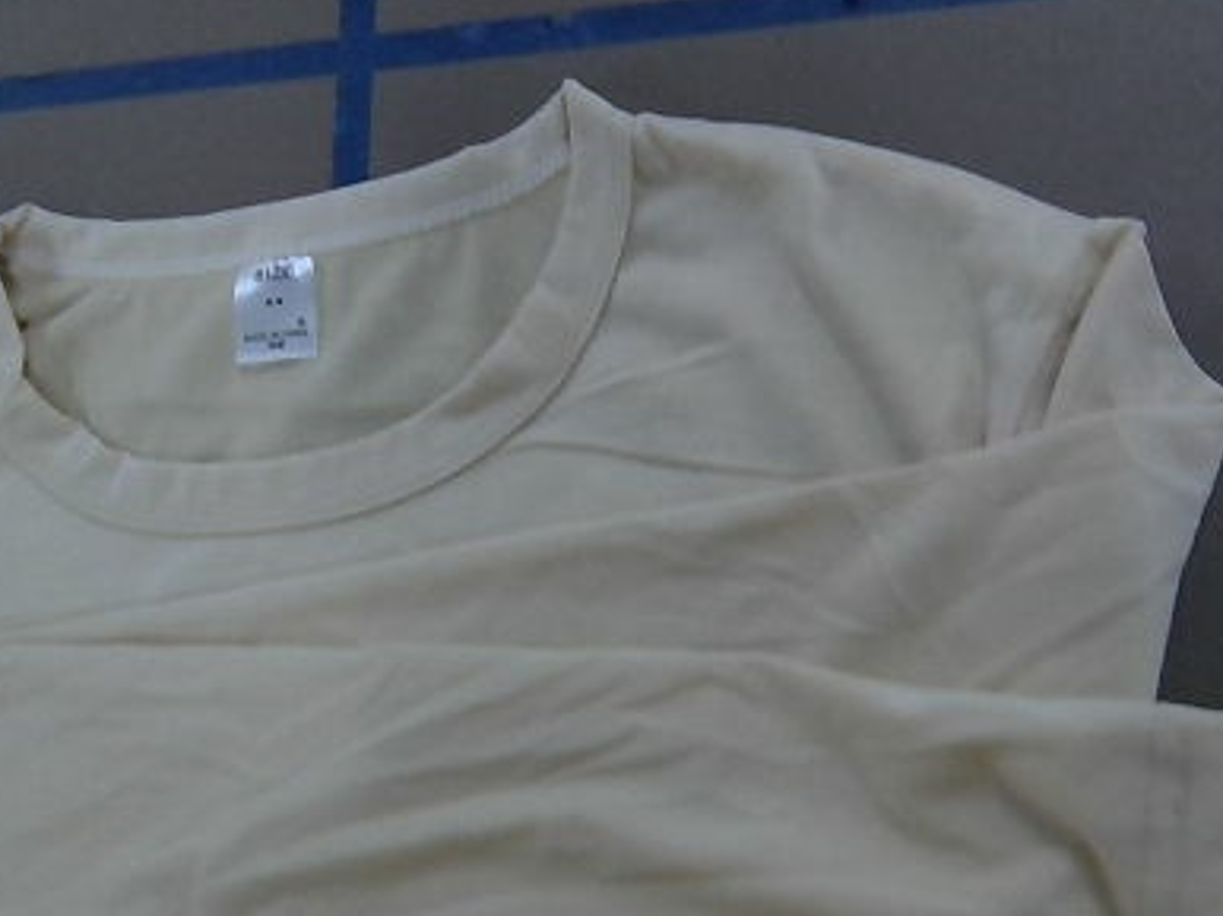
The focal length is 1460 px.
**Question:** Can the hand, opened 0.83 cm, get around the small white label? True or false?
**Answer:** false

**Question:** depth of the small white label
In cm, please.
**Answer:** Roughly 36.3 cm.

